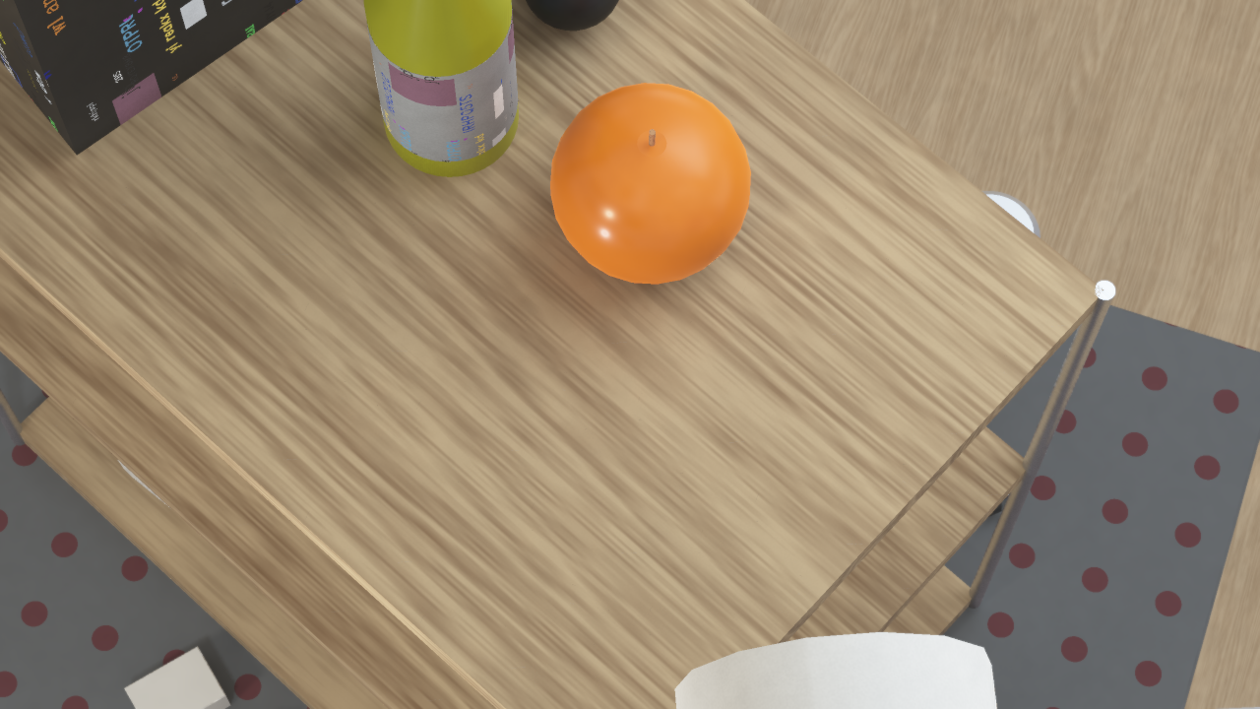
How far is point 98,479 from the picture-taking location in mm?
1586

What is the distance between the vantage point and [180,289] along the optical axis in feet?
3.803

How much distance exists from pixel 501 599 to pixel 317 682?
45.6 centimetres

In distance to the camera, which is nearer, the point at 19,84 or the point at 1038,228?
the point at 19,84

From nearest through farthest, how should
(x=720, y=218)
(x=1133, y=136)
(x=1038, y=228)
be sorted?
1. (x=720, y=218)
2. (x=1038, y=228)
3. (x=1133, y=136)

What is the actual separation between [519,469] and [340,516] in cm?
7.3

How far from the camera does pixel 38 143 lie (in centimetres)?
118.3

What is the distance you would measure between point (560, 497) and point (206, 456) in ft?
0.960

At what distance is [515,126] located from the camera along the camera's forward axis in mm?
1180

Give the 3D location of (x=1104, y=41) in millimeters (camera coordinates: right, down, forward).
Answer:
(414, -273, 2483)

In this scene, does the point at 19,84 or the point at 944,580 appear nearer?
the point at 19,84

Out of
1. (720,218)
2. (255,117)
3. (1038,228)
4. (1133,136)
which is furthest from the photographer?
(1133,136)

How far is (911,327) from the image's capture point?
115.6 cm

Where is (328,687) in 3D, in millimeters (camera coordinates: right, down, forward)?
(-164, 181, 1544)

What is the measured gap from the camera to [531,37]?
120.2cm

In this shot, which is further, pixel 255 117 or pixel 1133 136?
pixel 1133 136

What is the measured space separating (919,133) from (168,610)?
1.063 meters

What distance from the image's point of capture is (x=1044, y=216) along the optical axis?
2.422m

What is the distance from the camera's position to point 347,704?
1.541 metres

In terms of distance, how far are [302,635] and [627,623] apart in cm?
48.2

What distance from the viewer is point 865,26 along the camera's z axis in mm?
2487

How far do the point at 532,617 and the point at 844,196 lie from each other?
0.221 meters

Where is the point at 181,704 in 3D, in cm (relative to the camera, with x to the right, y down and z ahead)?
(-24.1, 18.8, 153.4)
